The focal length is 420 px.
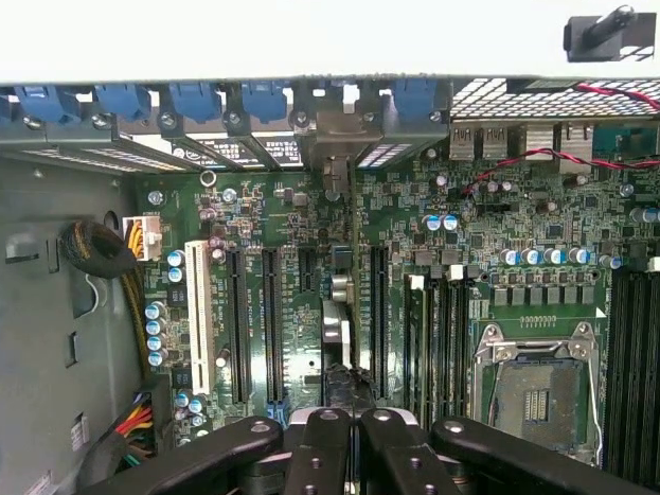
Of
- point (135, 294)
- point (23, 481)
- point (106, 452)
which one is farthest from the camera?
point (135, 294)

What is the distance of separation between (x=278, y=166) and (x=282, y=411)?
0.460ft

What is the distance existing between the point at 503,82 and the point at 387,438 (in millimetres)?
119

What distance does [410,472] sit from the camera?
0.079m

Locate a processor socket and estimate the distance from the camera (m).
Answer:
(533, 392), 0.249 m

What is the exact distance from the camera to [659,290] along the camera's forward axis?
0.243 meters

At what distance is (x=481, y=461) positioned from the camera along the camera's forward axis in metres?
0.091

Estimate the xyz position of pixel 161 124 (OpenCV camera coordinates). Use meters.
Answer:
(-0.051, -0.037, 0.125)

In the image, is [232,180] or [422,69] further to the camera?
[232,180]

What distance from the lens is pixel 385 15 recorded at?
0.085 meters

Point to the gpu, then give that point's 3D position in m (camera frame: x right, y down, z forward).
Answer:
(338, 316), at (0.004, 0.029, 0.178)

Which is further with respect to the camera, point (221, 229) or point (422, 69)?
point (221, 229)

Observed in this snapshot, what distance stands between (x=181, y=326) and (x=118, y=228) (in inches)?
2.58

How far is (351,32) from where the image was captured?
8.5 centimetres

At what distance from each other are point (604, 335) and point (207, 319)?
23.4cm

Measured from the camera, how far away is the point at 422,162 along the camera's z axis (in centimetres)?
23.6

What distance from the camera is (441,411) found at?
0.813 feet

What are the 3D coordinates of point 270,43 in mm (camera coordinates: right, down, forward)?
(-12, -41, 85)

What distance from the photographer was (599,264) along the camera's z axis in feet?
0.801

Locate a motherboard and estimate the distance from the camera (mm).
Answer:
[285, 215], 237 mm
